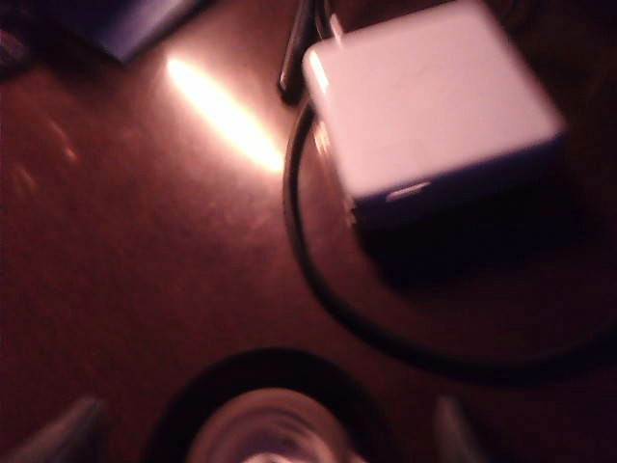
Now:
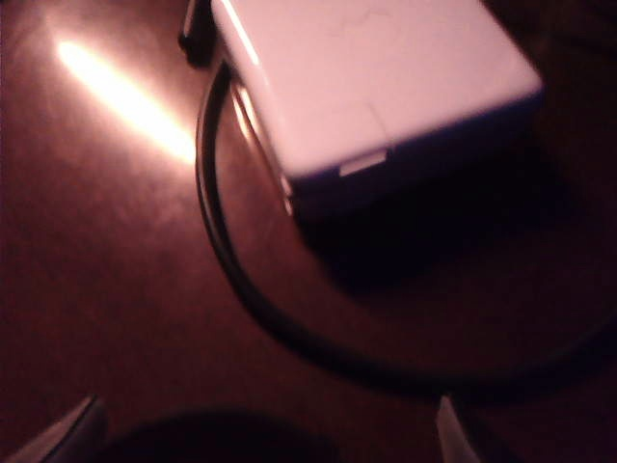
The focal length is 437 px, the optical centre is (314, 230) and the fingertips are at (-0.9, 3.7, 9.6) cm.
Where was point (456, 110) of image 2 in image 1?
[487, 150]
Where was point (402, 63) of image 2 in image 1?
[447, 110]
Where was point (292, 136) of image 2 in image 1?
[355, 166]
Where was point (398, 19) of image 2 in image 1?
[447, 75]
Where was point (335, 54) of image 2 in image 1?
[394, 102]
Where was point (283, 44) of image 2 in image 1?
[353, 95]
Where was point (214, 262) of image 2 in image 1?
[293, 258]
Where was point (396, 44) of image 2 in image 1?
[444, 95]
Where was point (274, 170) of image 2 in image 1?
[341, 189]
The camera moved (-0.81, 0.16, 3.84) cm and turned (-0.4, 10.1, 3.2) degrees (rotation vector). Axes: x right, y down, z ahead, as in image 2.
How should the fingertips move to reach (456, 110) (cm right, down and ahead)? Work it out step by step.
Same point in image 1: (487, 150)
Lens distortion: small
Corrected for the turn = (487, 150) rotated by (0.4, -10.1, -3.2) degrees = (399, 144)
Parallax in x = 399 − 456 = -57 px
Pixels from centre = 399 − 314 = 85 px
Depth = (focal length × move right − pixels from centre × move ahead) ÷ parallax = (437 × (-0.81) − 85 × 3.84) ÷ (-57) = (-353.97 − 326.4) ÷ (-57) = -680.37 ÷ (-57) = 11.9 cm
Right of the camera = (x − centre x) × depth ÷ focal length = (456 − 314) × 11.9 ÷ 437 = 3.9 cm
Down from the camera = (y − centre y) × depth ÷ focal length = (110 − 230) × 11.9 ÷ 437 = -3.3 cm
Offset = (right, down, depth) − fingertips = (3.9, -3.3, 11.9) − (-0.9, 3.7, 9.6) = (4.8, -7.0, 2.3) cm
Would the fingertips close on that exact spot? no
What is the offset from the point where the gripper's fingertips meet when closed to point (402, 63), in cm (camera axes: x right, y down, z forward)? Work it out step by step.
Same point in image 1: (447, 110)
Lens distortion: small
Corrected for the turn = (447, 110) rotated by (0.4, -10.1, -3.2) degrees = (360, 106)
Parallax in y = 106 − 63 = 43 px
Pixels from centre = 106 − 230 = -124 px
Depth = (focal length × move down − pixels from centre × move ahead) ÷ parallax = (437 × 0.16 − (-124) × 3.84) ÷ 43 = (69.92 − (-476.16)) ÷ 43 = 546.08 ÷ 43 = 12.7 cm
Right of the camera = (x − centre x) × depth ÷ focal length = (402 − 314) × 12.7 ÷ 437 = 2.6 cm
Down from the camera = (y − centre y) × depth ÷ focal length = (63 − 230) × 12.7 ÷ 437 = -4.9 cm
Offset = (right, down, depth) − fingertips = (2.6, -4.9, 12.7) − (-0.9, 3.7, 9.6) = (3.5, -8.6, 3.1) cm
Would the fingertips close on that exact spot? no
